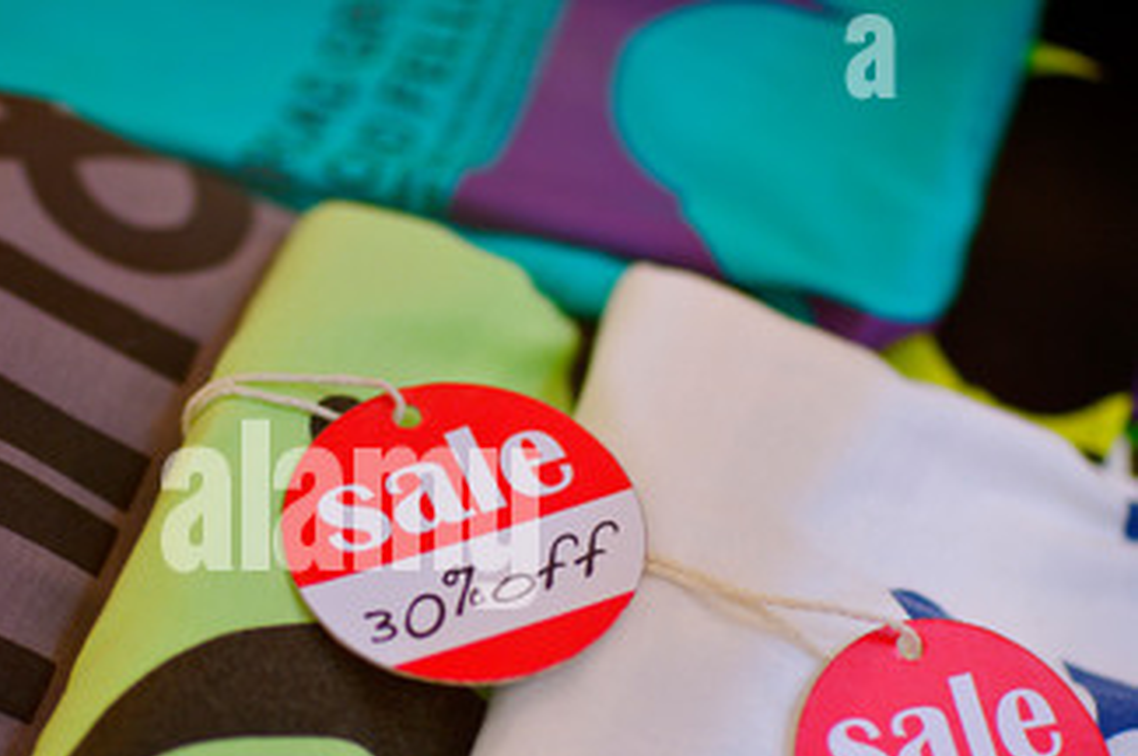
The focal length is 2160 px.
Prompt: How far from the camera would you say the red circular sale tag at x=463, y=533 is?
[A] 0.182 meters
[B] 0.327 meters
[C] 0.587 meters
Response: B

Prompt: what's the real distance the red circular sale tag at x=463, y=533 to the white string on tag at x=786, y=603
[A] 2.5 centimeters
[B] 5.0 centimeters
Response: B

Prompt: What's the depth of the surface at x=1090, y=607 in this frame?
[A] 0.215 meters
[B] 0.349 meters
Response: B

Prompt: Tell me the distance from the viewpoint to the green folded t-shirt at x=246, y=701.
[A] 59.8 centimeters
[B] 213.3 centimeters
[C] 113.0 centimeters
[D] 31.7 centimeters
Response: D

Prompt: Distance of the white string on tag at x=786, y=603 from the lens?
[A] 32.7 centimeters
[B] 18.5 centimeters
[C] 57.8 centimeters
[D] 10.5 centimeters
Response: A

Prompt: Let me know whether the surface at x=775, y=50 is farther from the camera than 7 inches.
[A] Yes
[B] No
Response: A

